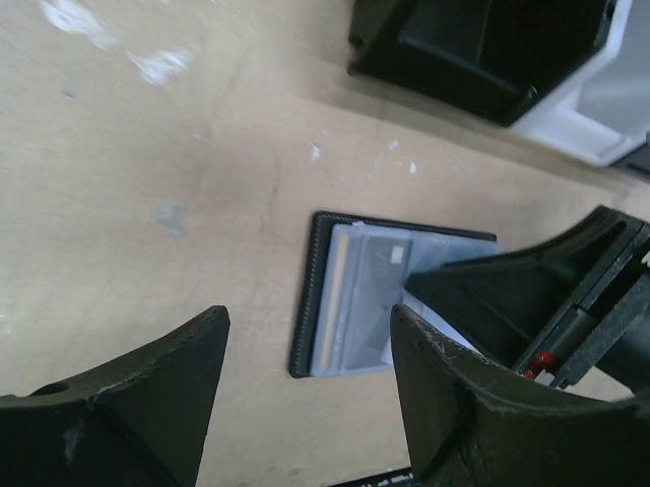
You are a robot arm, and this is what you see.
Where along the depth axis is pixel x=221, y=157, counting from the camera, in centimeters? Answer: approximately 19.9 cm
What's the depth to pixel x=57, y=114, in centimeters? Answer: approximately 16.4 cm
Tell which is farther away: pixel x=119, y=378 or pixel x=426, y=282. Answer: pixel x=426, y=282
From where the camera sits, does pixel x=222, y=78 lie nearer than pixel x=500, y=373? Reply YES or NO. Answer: NO
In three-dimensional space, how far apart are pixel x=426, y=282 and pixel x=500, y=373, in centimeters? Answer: approximately 17.2 cm
